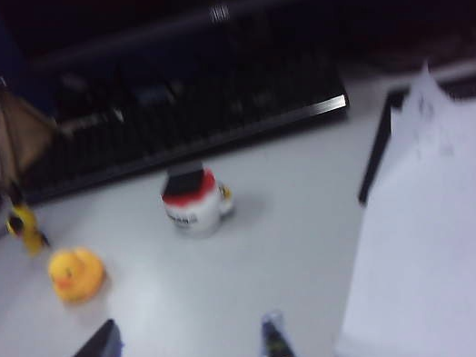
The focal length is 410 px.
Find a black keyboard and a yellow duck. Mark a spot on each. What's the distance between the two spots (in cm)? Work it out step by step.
Black keyboard: pixel (205, 114), depth ~ 51.9 cm
Yellow duck: pixel (75, 270), depth ~ 35.6 cm
Difference across the image ~ 18.4 cm
Depth difference = 51.9 - 35.6 = 16.3 cm
Straight-line distance = sqrt(difference across the image**2 + depth difference**2) = sqrt(18.4**2 + 16.3**2) = 24.6 cm
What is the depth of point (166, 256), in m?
0.380
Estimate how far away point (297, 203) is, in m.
0.381
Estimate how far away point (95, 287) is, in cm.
36.7
